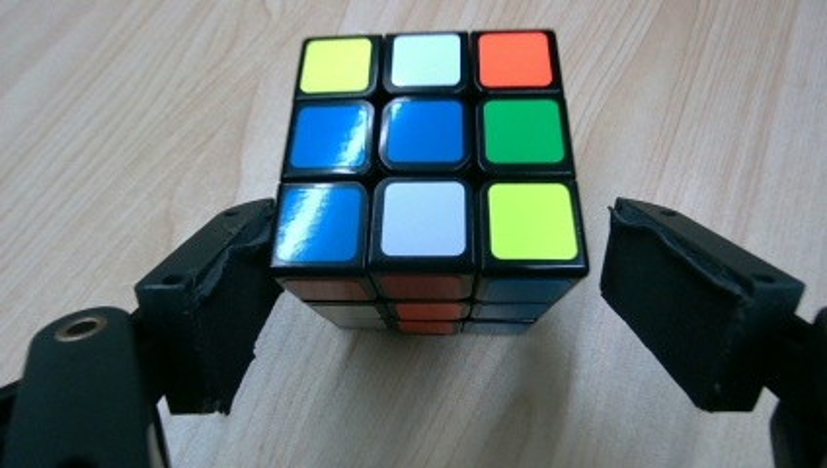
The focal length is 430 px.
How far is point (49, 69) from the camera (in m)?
0.177
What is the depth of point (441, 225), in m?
0.070
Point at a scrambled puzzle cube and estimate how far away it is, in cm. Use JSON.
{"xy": [430, 244], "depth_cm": 6.9}
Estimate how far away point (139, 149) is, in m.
0.157
